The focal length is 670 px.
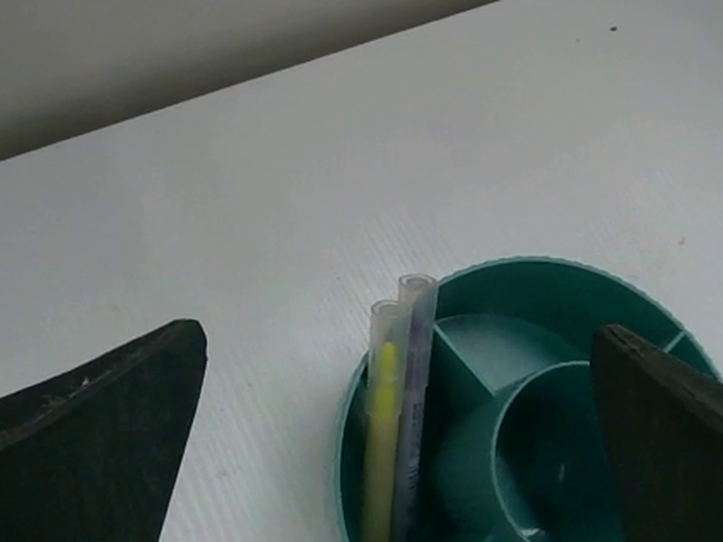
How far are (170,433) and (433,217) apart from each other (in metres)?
0.232

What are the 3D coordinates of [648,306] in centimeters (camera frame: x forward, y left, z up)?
(23.8, -10.6, -1.3)

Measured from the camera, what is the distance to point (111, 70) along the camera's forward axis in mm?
331

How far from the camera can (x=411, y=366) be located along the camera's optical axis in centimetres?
21.3

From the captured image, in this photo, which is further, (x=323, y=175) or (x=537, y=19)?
(x=537, y=19)

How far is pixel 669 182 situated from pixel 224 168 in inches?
9.80

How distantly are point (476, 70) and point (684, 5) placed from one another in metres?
0.165

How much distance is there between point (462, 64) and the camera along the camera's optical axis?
1.254ft

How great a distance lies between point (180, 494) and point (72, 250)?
0.398ft

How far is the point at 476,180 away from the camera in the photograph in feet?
1.170

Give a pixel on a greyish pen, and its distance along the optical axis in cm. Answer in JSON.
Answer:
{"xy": [412, 404], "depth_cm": 21.8}

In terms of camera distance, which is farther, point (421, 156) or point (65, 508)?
point (421, 156)

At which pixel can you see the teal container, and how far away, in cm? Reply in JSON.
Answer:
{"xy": [563, 288], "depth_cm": 25.5}

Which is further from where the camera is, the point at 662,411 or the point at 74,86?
the point at 74,86

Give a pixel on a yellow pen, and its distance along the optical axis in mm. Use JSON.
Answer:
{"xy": [378, 438], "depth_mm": 219}

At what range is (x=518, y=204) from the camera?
1.167ft

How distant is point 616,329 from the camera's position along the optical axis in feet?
0.441

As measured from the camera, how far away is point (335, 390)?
1.017ft

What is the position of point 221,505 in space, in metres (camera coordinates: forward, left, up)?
(0.288, 0.058, -0.099)

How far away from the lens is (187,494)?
11.31 inches
